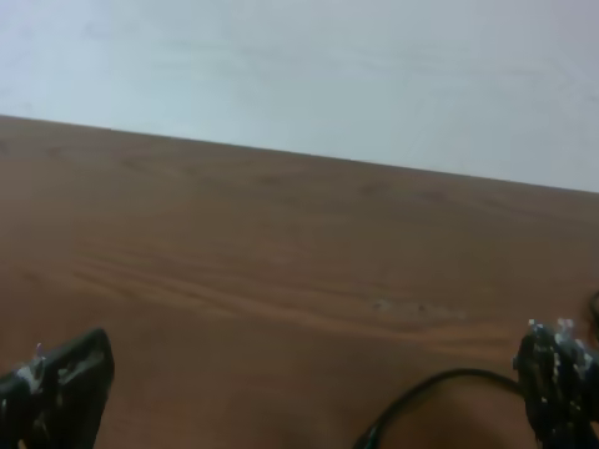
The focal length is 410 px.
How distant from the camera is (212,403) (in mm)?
263

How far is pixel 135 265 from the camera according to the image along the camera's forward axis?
37.3cm

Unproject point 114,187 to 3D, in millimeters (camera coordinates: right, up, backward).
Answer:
(-223, 44, -490)

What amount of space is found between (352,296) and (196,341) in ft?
0.448

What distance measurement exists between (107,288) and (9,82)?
19.61 inches

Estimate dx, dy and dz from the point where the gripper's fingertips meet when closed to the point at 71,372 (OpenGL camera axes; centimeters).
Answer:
(-4.6, 0.6, 1.7)

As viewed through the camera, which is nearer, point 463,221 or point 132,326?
point 132,326

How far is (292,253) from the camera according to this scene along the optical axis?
40.2 centimetres

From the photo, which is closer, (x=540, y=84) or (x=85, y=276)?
(x=85, y=276)

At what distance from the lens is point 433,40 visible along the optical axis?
507mm

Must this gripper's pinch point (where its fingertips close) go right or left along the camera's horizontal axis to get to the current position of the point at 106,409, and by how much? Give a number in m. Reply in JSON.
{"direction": "left", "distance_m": 0.122}

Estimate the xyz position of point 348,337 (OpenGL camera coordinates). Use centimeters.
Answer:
(3.9, -8.8, -31.6)

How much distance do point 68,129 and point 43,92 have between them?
0.228 feet

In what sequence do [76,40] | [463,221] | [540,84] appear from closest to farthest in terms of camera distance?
1. [463,221]
2. [540,84]
3. [76,40]

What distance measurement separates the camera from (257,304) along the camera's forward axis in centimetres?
34.1

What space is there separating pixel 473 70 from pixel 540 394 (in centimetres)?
52.1

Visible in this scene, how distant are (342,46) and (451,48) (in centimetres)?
13.8

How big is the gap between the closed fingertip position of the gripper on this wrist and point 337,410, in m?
0.192

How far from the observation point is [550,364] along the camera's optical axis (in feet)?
0.272

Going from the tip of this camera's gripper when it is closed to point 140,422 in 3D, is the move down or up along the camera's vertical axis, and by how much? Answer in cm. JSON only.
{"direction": "down", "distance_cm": 8.7}

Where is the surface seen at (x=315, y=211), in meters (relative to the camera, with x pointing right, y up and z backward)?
(0.018, 0.015, -0.472)

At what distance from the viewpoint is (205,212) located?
17.97 inches

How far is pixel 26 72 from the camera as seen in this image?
24.56 inches

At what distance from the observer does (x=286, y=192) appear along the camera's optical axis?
0.505 metres

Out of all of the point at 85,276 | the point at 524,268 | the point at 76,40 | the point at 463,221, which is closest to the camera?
the point at 85,276

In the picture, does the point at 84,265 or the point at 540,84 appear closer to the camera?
the point at 84,265

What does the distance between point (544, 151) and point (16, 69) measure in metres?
0.790
